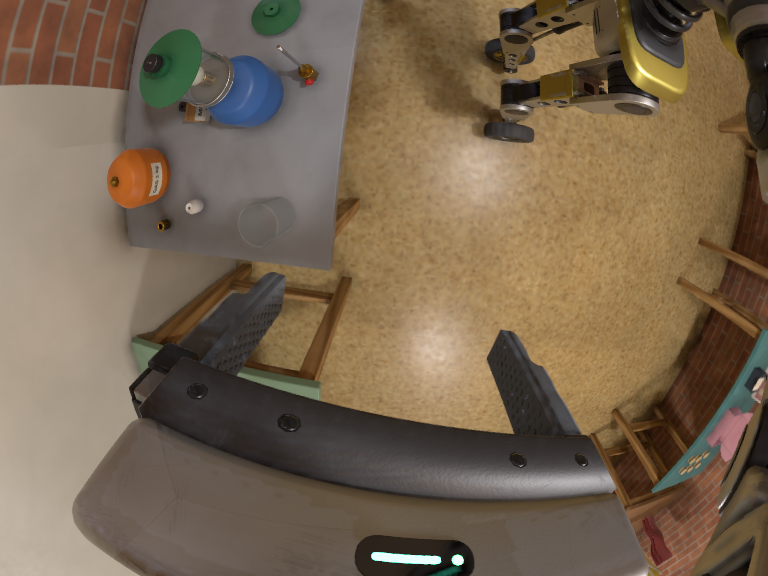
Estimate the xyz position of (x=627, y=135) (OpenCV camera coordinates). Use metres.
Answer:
(1.231, -0.771, 1.076)

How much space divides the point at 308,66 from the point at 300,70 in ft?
0.099

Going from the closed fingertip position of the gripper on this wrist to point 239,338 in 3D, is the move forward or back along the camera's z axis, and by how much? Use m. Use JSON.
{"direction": "back", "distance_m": 0.054}

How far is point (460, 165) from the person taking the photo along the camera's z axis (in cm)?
122.6

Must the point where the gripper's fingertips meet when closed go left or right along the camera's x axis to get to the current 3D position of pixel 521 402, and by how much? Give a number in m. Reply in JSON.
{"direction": "right", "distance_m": 0.052}

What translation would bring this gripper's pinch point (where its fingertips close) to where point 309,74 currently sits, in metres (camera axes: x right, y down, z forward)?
(-0.145, -0.420, 0.322)

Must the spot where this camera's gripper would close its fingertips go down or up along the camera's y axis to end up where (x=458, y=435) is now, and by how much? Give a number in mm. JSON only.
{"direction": "down", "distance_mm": 17}

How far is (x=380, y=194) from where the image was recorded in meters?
1.295

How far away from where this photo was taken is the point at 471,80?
107.0 cm

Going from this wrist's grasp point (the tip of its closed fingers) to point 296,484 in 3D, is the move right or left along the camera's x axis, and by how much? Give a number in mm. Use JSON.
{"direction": "left", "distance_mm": 19}

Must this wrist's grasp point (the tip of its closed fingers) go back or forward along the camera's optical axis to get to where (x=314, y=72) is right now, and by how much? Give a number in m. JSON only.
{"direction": "forward", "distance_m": 0.330}

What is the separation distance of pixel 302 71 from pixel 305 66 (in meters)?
0.012

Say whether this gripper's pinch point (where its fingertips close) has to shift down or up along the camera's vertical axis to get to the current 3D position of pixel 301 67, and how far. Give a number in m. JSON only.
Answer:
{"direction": "up", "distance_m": 0.414}

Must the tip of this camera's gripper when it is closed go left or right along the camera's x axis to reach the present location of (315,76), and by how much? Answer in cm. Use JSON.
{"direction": "left", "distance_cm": 13.9}

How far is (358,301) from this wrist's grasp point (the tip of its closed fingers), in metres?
1.358

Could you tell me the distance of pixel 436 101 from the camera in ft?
3.675

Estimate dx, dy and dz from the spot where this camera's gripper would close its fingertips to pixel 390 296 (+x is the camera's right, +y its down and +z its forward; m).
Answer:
(0.027, 0.025, 1.332)

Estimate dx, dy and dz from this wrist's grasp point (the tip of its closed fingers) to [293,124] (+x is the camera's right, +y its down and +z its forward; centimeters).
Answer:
(-18.9, -35.0, 39.8)

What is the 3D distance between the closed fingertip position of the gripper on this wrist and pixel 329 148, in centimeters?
52.4

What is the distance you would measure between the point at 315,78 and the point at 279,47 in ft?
0.579
